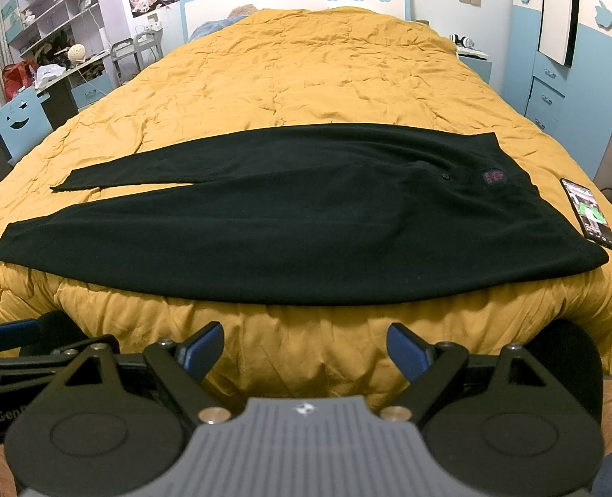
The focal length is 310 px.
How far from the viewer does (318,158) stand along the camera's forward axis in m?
0.446

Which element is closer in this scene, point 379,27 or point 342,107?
point 342,107

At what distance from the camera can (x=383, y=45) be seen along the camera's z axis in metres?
1.185

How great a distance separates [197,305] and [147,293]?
0.060 metres

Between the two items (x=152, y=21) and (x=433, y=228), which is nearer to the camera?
(x=433, y=228)

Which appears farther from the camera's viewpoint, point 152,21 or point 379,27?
point 152,21

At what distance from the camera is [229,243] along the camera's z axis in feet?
1.010

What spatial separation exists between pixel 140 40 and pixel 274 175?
2007 millimetres

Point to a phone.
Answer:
(590, 213)

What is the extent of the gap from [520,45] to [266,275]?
233.7 centimetres

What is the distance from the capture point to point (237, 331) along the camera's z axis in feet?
0.900

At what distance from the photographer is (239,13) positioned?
1.520m

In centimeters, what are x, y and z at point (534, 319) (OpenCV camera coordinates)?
(22.0, 6.8, 23.1)

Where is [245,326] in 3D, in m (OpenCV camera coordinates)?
(-0.055, 0.072, 0.274)

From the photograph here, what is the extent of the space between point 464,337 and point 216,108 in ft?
2.382

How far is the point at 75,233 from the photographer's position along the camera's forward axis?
0.333 m

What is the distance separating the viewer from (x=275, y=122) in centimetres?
59.3

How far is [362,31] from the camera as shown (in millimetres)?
1217
